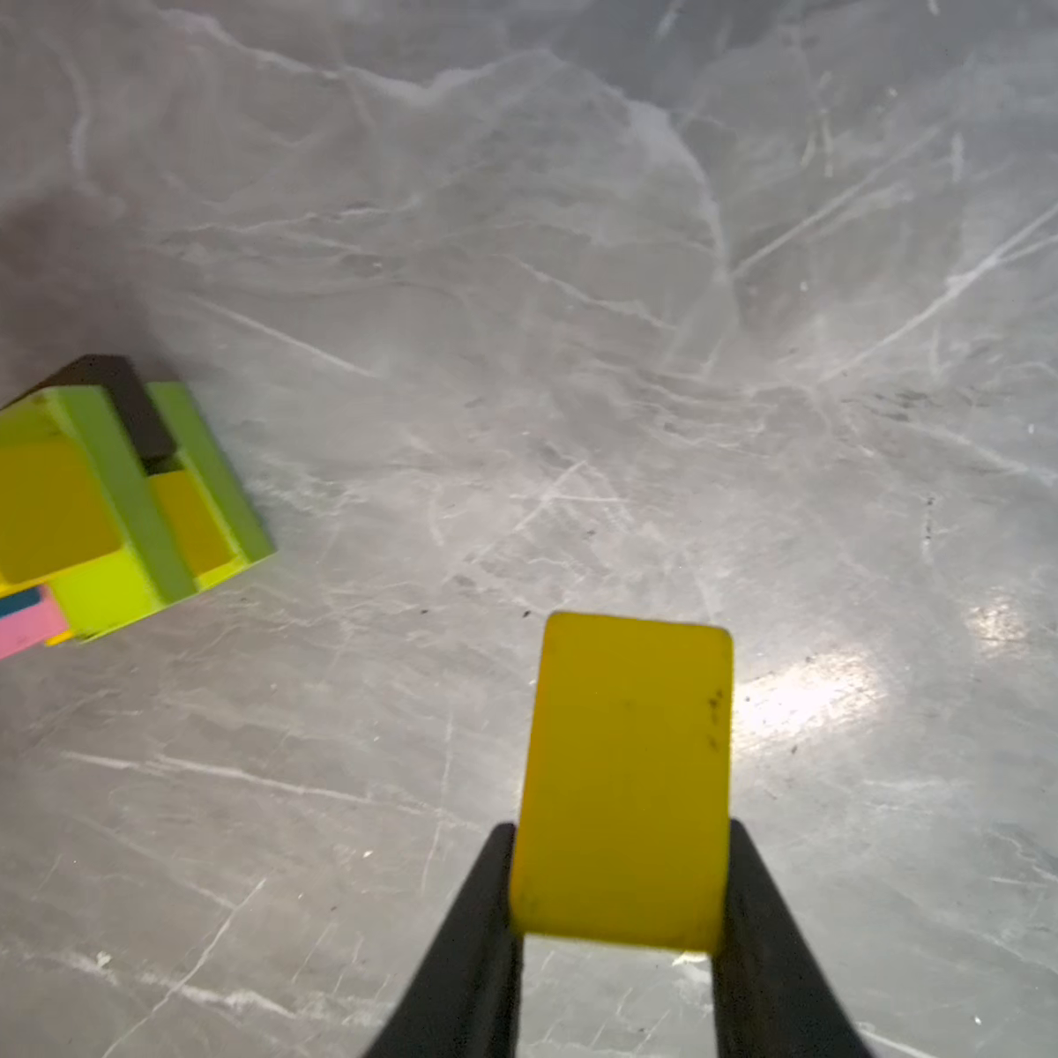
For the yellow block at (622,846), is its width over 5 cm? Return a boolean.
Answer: False
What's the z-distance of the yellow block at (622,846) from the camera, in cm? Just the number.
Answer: 8
